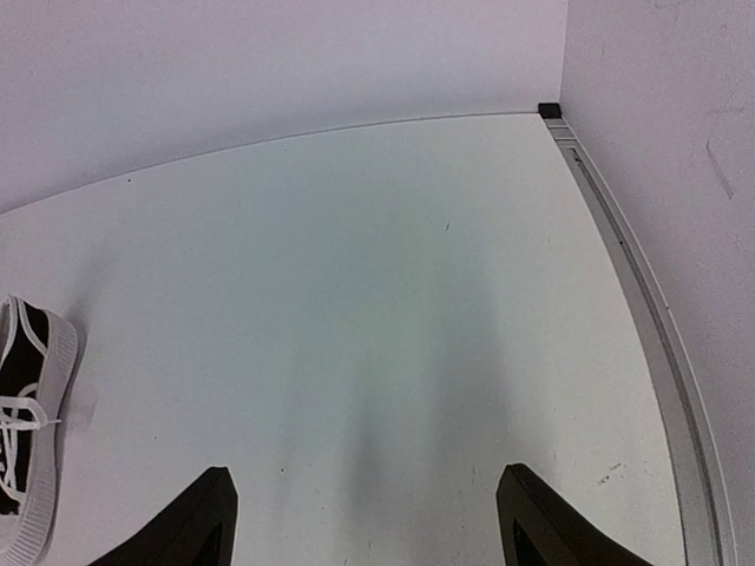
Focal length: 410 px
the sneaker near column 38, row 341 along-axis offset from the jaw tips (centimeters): 16.6
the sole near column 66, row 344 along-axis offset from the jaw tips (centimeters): 19.3
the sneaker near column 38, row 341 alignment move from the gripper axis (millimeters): 291 to the left, 80 down
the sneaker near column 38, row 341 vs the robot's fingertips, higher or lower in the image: higher
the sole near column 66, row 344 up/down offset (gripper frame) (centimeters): 10.0 down
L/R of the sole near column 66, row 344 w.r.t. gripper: left
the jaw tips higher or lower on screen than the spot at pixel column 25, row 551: higher
